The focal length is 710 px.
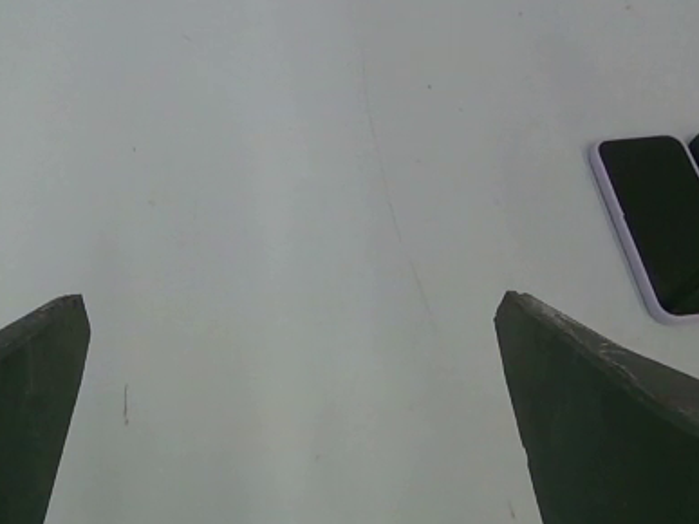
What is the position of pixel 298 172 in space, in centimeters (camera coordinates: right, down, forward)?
(-3.9, -6.8, 52.7)

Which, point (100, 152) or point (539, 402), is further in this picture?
point (100, 152)

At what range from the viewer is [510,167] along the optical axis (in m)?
0.55

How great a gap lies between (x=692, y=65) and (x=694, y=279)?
21.6 cm

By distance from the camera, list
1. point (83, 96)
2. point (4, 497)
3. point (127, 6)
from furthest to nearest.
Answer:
1. point (127, 6)
2. point (83, 96)
3. point (4, 497)

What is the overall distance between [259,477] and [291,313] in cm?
10.7

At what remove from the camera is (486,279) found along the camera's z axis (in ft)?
1.64

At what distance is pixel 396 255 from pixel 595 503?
0.40 metres

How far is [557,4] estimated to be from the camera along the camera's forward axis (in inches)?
24.86

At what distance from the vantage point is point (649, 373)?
0.332ft

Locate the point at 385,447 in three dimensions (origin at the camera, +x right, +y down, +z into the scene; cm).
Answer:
(2.1, 11.2, 44.2)

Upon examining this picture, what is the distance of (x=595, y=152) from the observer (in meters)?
0.55

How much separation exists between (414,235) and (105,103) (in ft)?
0.86

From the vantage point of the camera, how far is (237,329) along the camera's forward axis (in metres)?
0.47

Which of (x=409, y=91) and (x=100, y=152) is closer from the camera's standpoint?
(x=100, y=152)

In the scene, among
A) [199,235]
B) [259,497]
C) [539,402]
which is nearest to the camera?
[539,402]

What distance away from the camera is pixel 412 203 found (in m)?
0.52

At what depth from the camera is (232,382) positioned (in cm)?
45.1

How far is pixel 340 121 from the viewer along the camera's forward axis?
21.72 inches

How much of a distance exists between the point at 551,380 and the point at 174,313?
378 millimetres

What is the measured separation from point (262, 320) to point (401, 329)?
9.3cm

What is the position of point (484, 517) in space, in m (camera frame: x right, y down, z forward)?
(0.079, 0.149, 0.430)

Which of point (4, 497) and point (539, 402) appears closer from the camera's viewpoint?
point (4, 497)
